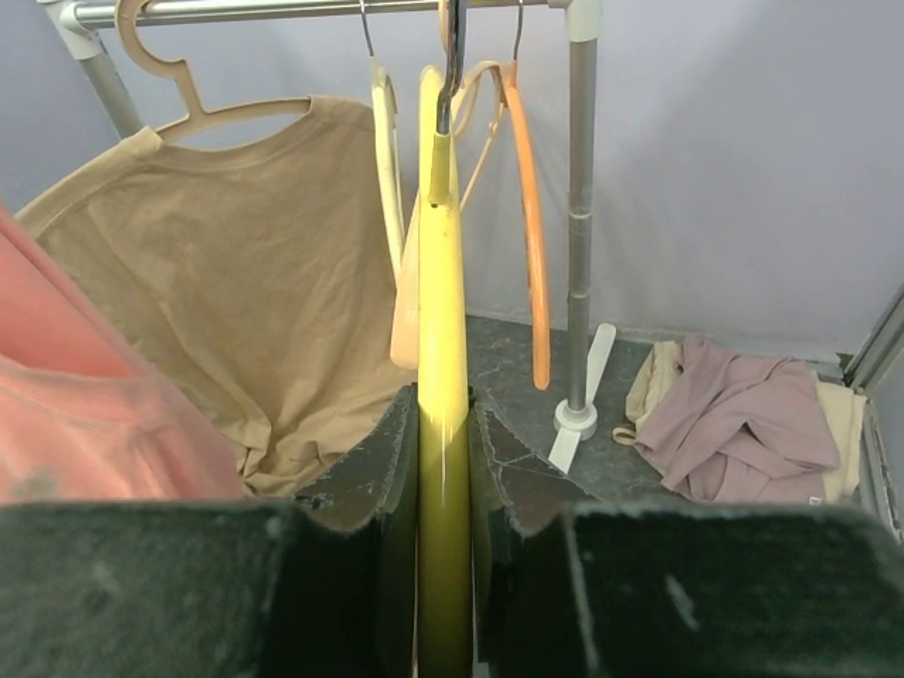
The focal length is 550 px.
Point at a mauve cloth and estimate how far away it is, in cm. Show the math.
Position in the image: (739, 434)
Edge pixels: (656, 408), (838, 452)
Span in pixels = sqrt((838 - 656)^2 + (452 - 408)^2) = 187 px
True span: about 21.2 cm
Depth = focal length * true span / span in pixels = 550 * 21.2 / 187 = 62.4 cm
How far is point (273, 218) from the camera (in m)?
0.64
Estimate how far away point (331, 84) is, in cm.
74.9
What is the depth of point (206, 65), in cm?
80.0
